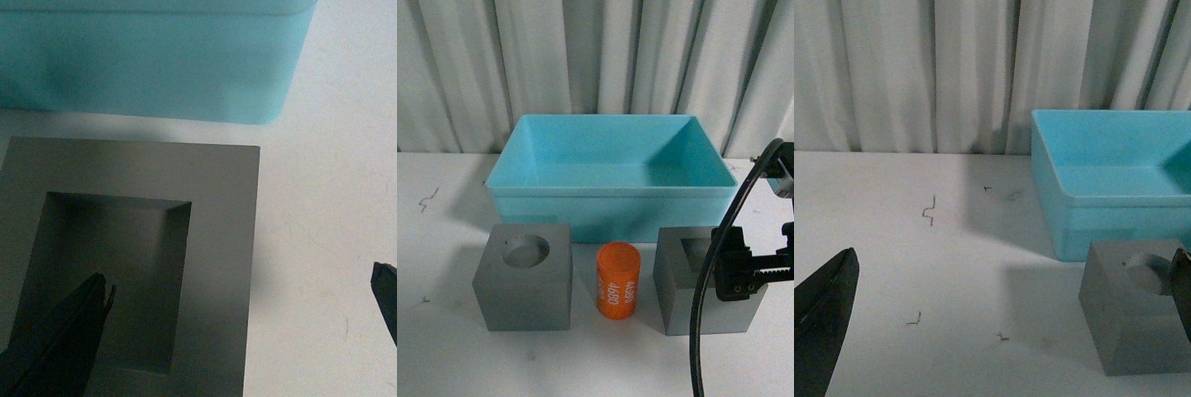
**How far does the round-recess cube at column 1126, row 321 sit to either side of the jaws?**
Right 113mm

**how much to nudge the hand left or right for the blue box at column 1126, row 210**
Right 158mm

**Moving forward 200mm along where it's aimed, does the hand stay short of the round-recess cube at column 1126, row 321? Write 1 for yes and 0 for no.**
0

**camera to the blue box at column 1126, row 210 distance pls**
About 412mm

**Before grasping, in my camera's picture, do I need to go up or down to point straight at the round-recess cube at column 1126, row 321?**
Down

